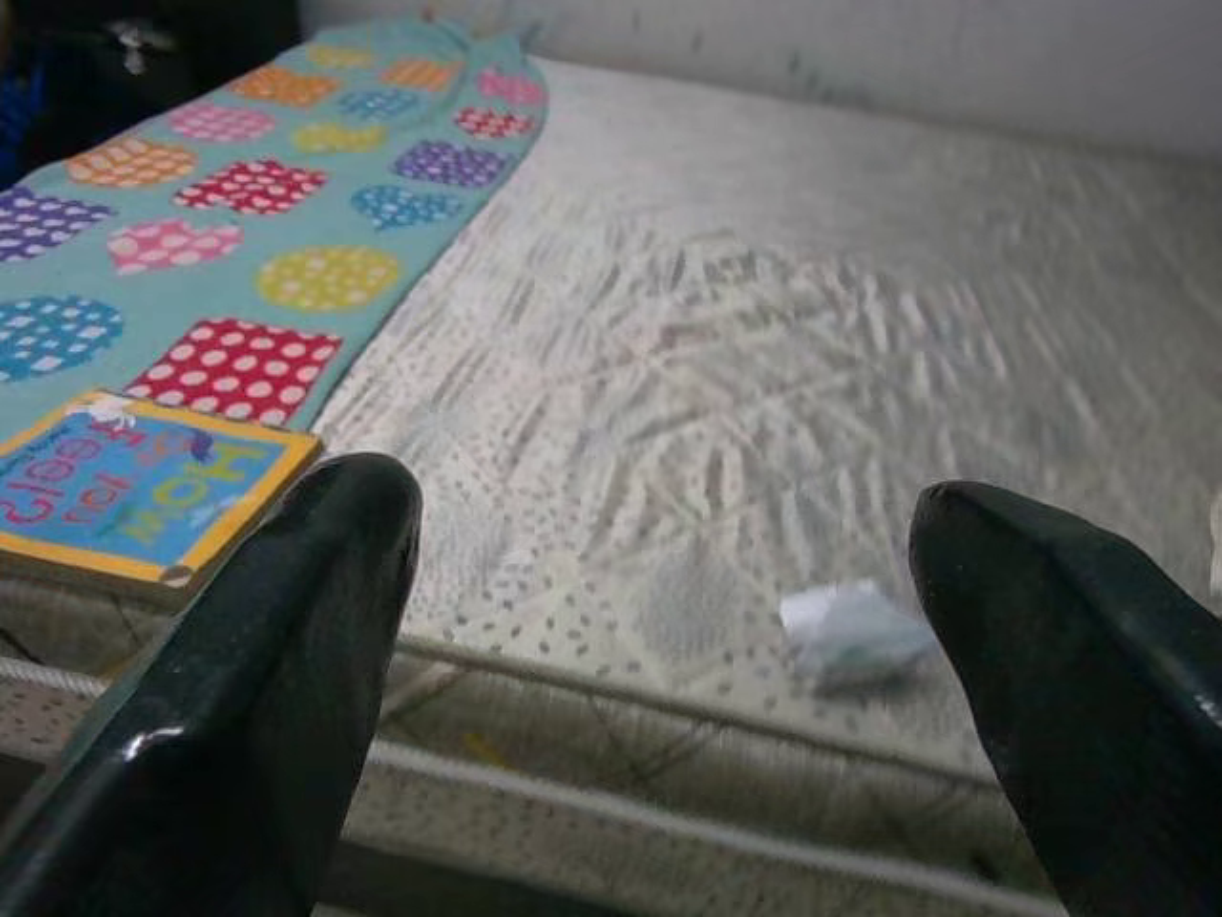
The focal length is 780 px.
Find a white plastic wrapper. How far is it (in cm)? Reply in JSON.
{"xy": [850, 639], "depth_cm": 45.1}
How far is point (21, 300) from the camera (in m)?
0.679
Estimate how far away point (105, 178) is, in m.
0.872
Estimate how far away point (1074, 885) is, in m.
0.070
